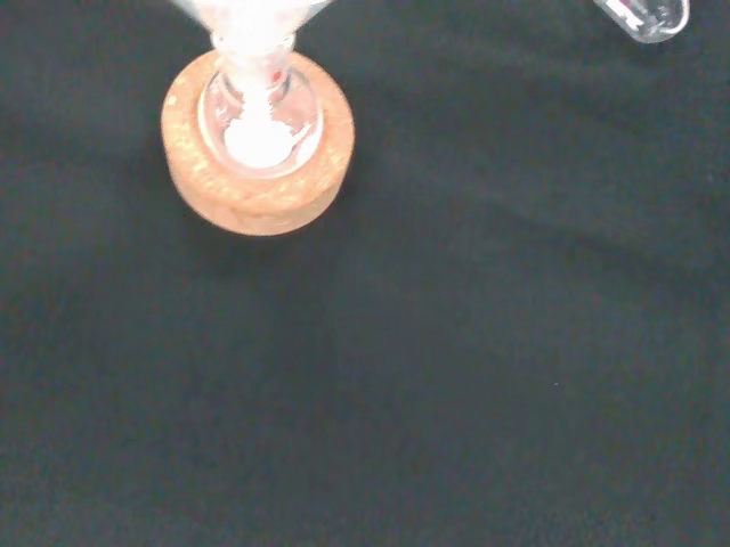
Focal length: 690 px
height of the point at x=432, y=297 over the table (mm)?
0

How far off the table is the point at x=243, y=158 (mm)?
31

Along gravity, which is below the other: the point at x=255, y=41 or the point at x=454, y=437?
point at x=454, y=437

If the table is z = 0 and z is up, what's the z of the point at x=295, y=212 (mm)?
23

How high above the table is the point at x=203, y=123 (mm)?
32

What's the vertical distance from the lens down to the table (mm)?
289

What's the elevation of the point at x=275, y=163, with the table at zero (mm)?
30

